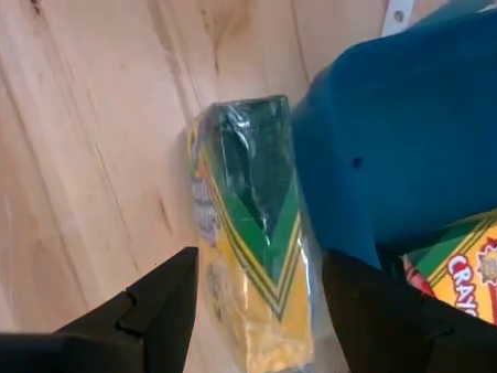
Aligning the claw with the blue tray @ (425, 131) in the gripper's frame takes 110 millimetres to the right and 19 millimetres up.
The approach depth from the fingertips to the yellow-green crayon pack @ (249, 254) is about 14 millimetres.
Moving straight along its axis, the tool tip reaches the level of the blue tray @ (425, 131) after 120 millimetres.
